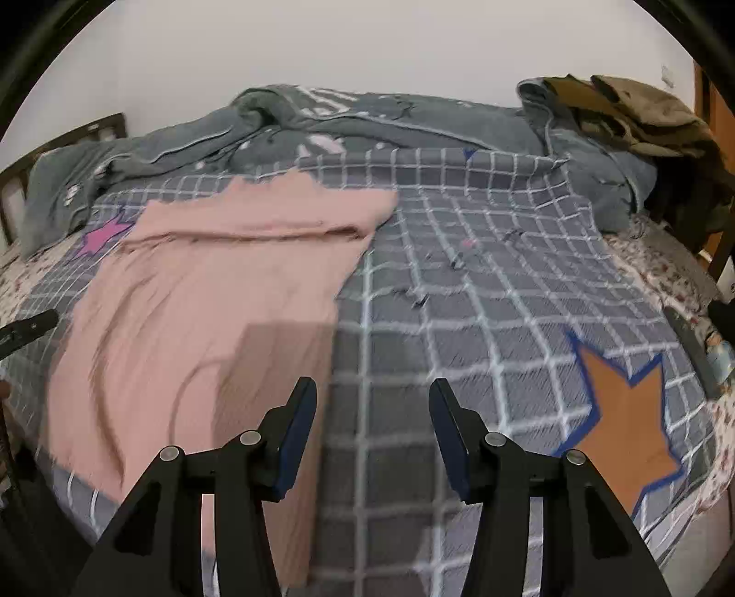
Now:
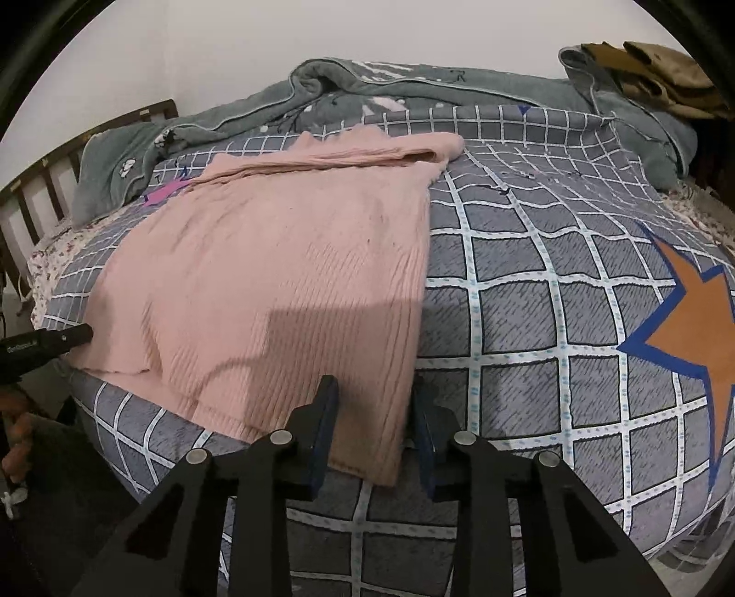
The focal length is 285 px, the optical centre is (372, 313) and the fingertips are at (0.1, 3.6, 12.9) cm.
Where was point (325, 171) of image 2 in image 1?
[246, 244]
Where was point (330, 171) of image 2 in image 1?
[250, 244]
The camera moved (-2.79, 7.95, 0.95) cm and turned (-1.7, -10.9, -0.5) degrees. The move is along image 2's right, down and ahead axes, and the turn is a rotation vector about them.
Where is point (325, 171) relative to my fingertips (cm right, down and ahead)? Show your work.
In image 1: (246, 244)
Lens distortion: too large to triangulate
Depth by eye ≈ 28.2 cm
Right of the camera ≈ -5.3 cm
Down from the camera ≈ -15.6 cm
Offset = (right, down, depth) − fingertips = (-5.3, -15.6, 28.2) − (0.1, 3.6, 12.9) = (-5.4, -19.2, 15.3) cm
Between the fingers? no
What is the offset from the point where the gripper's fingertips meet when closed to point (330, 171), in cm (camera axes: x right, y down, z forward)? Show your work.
In image 1: (250, 244)
Lens distortion: too large to triangulate
Depth by eye ≈ 28.0 cm
Right of the camera ≈ -4.7 cm
Down from the camera ≈ -15.5 cm
Offset = (right, down, depth) − fingertips = (-4.7, -15.5, 28.0) − (0.1, 3.6, 12.9) = (-4.8, -19.1, 15.1) cm
Between the fingers? no
